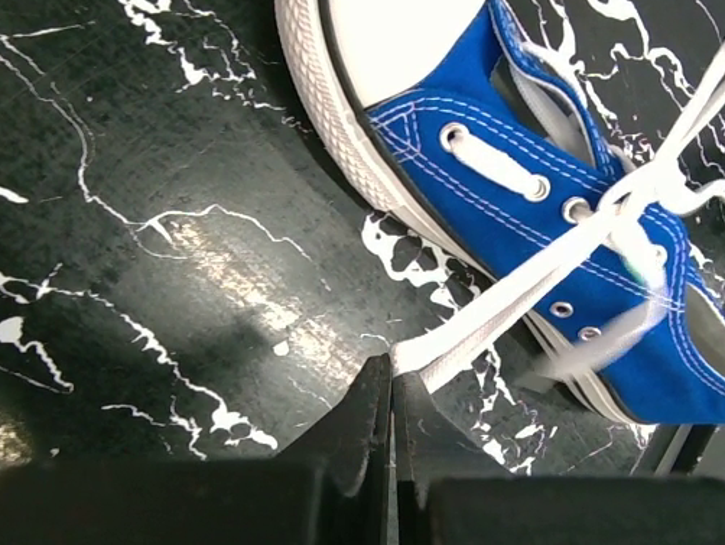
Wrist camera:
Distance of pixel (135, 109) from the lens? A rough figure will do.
18 centimetres
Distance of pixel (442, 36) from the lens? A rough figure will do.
18 centimetres
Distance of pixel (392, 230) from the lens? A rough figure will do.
22 centimetres
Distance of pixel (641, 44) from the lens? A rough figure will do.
29 centimetres
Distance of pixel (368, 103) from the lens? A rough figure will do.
18 centimetres
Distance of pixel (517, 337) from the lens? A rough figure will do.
25 centimetres
